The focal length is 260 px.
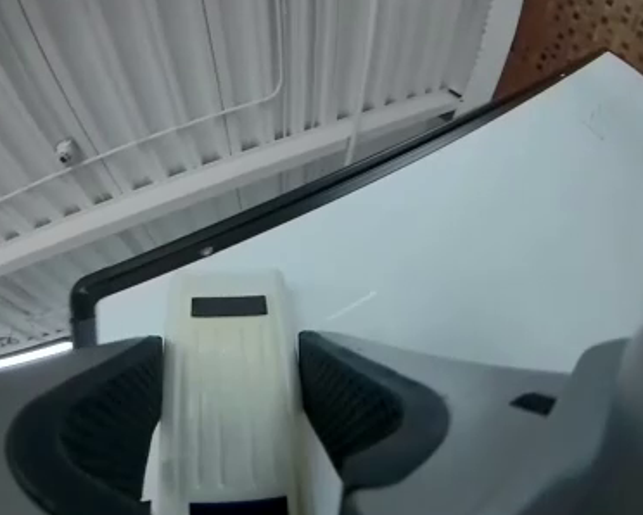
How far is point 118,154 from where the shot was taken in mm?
1046

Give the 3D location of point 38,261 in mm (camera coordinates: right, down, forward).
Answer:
(-1940, 148, 1160)

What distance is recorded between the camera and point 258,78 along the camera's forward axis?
1211 mm

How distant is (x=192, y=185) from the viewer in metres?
1.388

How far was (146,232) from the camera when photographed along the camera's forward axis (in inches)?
61.17

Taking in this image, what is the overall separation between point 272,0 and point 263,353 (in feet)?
4.966

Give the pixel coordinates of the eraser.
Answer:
[229,457]

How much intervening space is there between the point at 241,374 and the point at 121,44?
4.483 feet

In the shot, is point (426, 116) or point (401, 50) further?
point (426, 116)

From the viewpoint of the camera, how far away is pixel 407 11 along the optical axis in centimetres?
136.5

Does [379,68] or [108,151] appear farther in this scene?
[379,68]

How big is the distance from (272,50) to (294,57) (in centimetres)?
15.5

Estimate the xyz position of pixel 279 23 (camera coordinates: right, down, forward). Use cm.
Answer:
(-13.0, -119.7, 101.9)

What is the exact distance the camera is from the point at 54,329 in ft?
5.866

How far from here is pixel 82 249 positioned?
1.327 metres

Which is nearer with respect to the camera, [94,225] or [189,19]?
[189,19]

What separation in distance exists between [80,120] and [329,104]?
1.547 metres

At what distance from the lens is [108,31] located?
0.576 meters
